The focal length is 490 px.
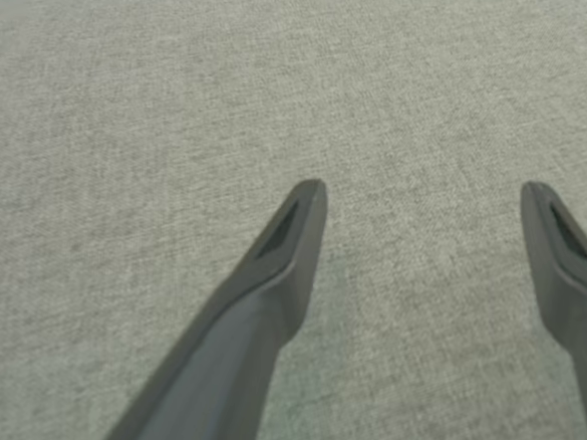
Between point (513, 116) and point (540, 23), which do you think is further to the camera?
point (540, 23)

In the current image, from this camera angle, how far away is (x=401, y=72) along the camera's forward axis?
16.3 cm

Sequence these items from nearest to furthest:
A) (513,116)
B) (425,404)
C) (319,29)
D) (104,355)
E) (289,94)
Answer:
(425,404) → (104,355) → (513,116) → (289,94) → (319,29)

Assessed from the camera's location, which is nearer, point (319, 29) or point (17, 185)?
point (17, 185)

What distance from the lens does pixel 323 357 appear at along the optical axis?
0.106 meters

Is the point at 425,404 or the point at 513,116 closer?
the point at 425,404

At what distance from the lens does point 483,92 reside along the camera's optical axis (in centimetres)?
14.9

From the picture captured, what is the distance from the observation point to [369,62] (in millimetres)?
170

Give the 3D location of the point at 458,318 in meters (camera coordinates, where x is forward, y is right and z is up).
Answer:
(0.105, 0.036, -0.022)

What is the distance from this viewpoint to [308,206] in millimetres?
96

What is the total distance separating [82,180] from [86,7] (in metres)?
0.129

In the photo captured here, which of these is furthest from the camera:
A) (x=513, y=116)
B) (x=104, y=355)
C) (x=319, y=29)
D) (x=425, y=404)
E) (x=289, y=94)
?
(x=319, y=29)

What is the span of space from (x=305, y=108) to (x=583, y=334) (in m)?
0.113

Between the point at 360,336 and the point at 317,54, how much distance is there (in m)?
0.112

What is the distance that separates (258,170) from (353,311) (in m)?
0.053

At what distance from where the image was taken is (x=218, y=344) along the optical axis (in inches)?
2.90

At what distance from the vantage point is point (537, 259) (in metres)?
0.084

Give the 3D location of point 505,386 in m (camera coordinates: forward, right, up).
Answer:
(0.095, 0.042, -0.034)

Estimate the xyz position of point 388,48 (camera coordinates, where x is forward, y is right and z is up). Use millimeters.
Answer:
(174, 34, 64)

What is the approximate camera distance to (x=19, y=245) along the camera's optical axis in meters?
0.142

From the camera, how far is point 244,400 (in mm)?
74

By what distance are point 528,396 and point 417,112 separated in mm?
89
